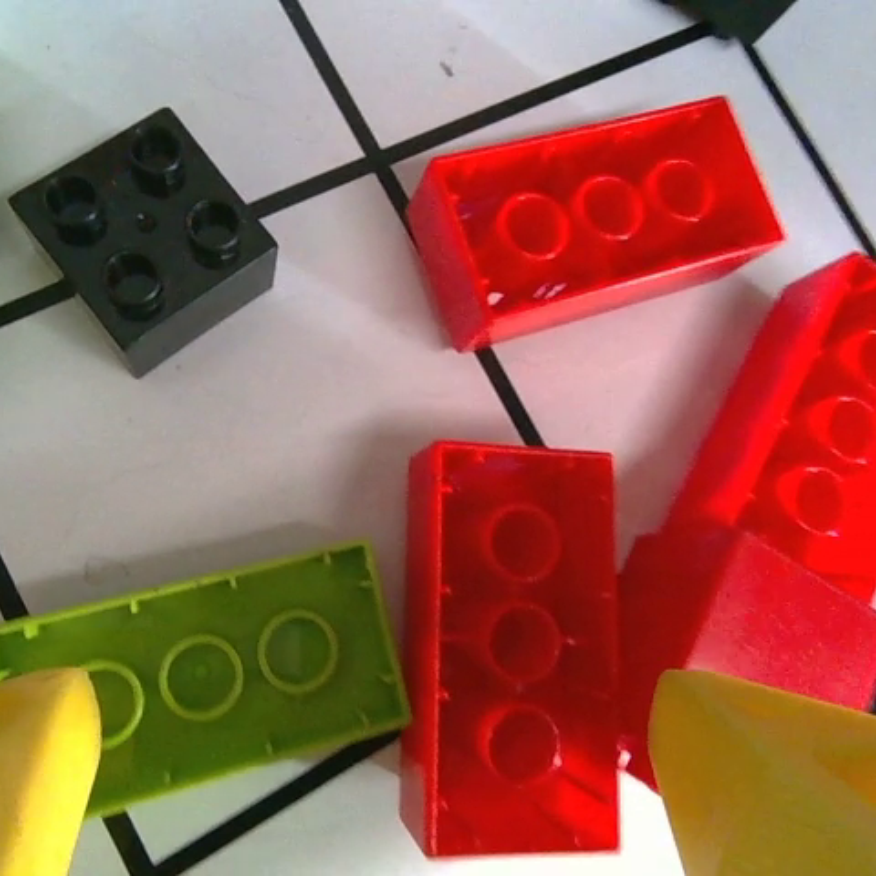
> Plotting raw top-origin pixel (x, y) centers on a standard y-up chart, which point sits nearer the chart's top, the upturned red brick at <511, 648> or the black two-by-two brick at <141, 238>?
the upturned red brick
> If the goal is to get the upturned lime brick at <199, 665> nearer the photo's vertical midline, should I tap its left or right side?
left
> Poking the upturned lime brick at <199, 665> so it drifts toward the upturned red brick at <511, 648>: right or left side, as the camera sees it?
left
> Suppose the upturned red brick at <511, 648> got nudged directly away from the black two-by-two brick at <141, 238>. Would it move to the right or left in the image?
right
